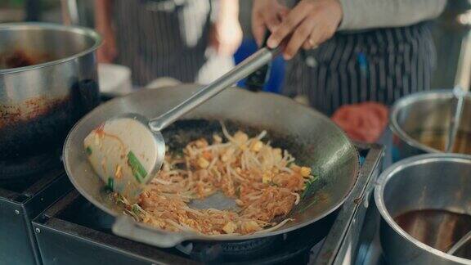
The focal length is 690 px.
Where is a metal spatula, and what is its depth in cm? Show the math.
Pixel: (143, 136)
Edges: (97, 172), (277, 48)
Apparent size = √((277 - 97)² + (172 - 48)²) = 219 px
True size ≈ 33.7 cm
Depth = focal length · true size / apparent size = 690 · 33.7 / 219 = 106.2 cm
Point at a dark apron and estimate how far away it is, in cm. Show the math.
Pixel: (364, 67)
Edges: (285, 85), (434, 52)
Apparent size = √((434 - 285)² + (85 - 52)²) = 153 px
True size ≈ 36.2 cm
Depth = focal length · true size / apparent size = 690 · 36.2 / 153 = 163.3 cm
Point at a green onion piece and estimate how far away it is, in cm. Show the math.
Pixel: (136, 167)
Edges: (129, 151), (141, 181)
Apparent size = √((141 - 129)² + (181 - 151)²) = 32 px
True size ≈ 5.0 cm
Depth = focal length · true size / apparent size = 690 · 5.0 / 32 = 107.8 cm
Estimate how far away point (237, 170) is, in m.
1.194
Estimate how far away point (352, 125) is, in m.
1.461
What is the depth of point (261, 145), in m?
1.213
